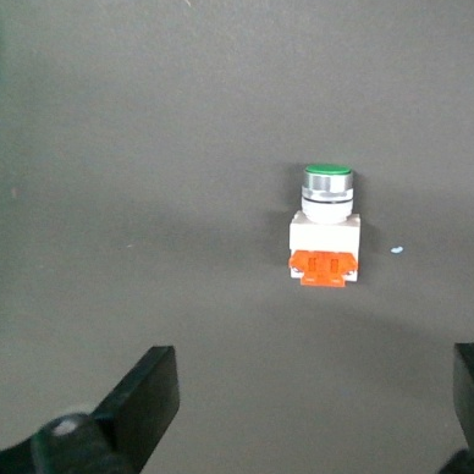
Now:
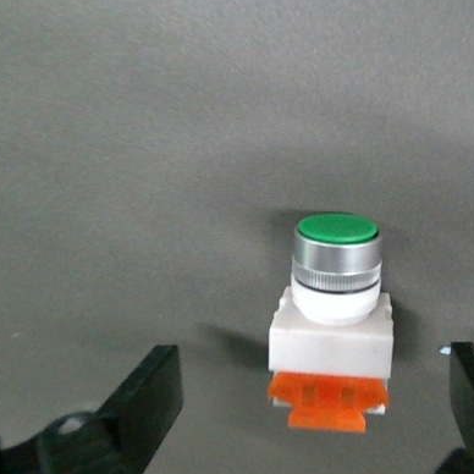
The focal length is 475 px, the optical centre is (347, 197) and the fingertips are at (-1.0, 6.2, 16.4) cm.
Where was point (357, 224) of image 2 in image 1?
[340, 167]
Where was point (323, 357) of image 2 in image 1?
[320, 240]
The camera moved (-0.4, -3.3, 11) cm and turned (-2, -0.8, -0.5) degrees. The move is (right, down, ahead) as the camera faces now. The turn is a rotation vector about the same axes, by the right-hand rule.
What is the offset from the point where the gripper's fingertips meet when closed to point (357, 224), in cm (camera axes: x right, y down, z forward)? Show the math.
Match in image 1: (340, 167)
Lens distortion: small
Without the rotation = (340, 167) rotated by (2, 0.8, 0.5) degrees = (347, 150)
Shift in y = 150 − 224 = -74 px
Pixels from centre = 150 − 197 = -47 px
Depth = (focal length × move down − pixels from centre × move ahead) / shift = (475 × (-3.3) − (-47) × 11) / (-74) = (-1567.5 − (-517)) / (-74) = -1050.5 / (-74) = 14.2 cm
Right of the camera = (x − centre x) × depth / focal length = (357 − 347) × 14.2 / 475 = 0.3 cm
Down from the camera = (y − centre y) × depth / focal length = (224 − 197) × 14.2 / 475 = 0.8 cm
Offset = (right, down, depth) − fingertips = (0.3, 0.8, 14.2) − (-1.0, 6.2, 16.4) = (1.3, -5.4, -2.2) cm
Would closing now pinch that exact spot? no
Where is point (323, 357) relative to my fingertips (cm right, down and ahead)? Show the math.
Match in image 1: (320, 240)
Lens distortion: small
Without the rotation = (320, 240) rotated by (2, 0.8, 0.5) degrees = (326, 223)
Shift in y = 223 − 357 = -134 px
Pixels from centre = 223 − 197 = 26 px
Depth = (focal length × move down − pixels from centre × move ahead) / shift = (475 × (-3.3) − 26 × 11) / (-134) = (-1567.5 − 286) / (-134) = -1853.5 / (-134) = 13.8 cm
Right of the camera = (x − centre x) × depth / focal length = (323 − 347) × 13.8 / 475 = -0.7 cm
Down from the camera = (y − centre y) × depth / focal length = (357 − 197) × 13.8 / 475 = 4.6 cm
Offset = (right, down, depth) − fingertips = (-0.7, 4.6, 13.8) − (-1.0, 6.2, 16.4) = (0.3, -1.6, -2.6) cm
Would closing now pinch that exact spot? maybe
